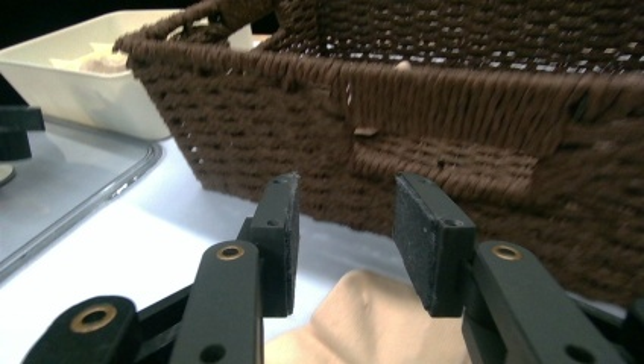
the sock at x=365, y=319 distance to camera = 17 centimetres
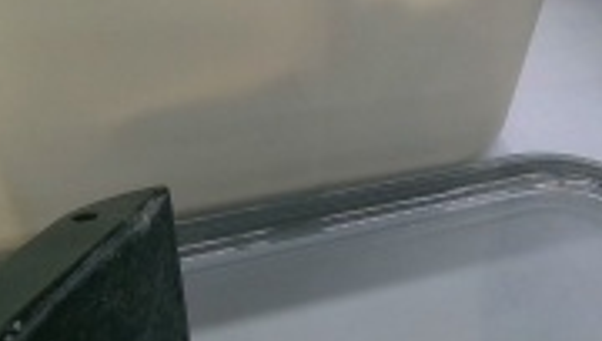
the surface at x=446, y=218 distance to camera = 16 centimetres
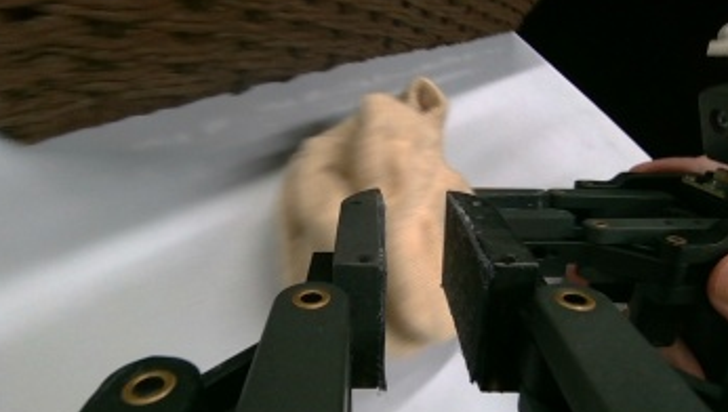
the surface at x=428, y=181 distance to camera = 16 centimetres
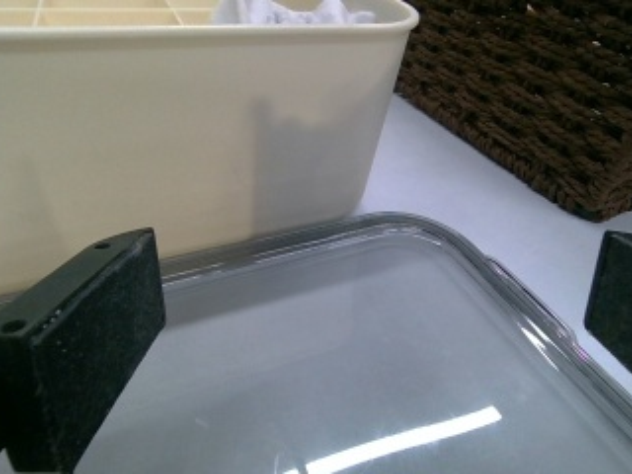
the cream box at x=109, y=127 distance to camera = 11 centimetres
